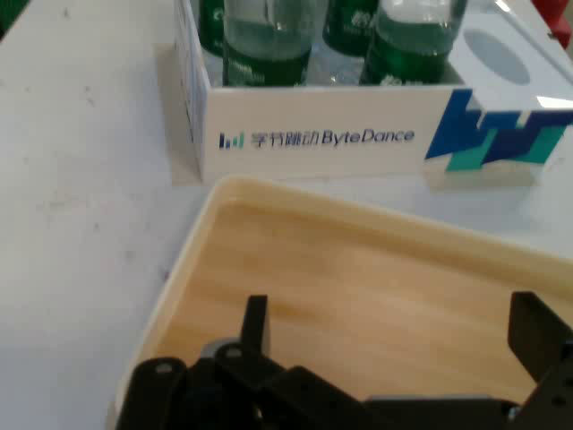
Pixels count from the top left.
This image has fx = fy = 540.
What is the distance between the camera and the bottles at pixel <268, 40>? 34.1 cm.
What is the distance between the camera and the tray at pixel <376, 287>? 35.7 cm.
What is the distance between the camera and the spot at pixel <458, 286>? 36.6 cm.
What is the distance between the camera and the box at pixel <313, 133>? 39.5 cm.
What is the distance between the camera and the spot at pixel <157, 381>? 11.5 cm.
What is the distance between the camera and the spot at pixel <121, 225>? 36.7 cm.
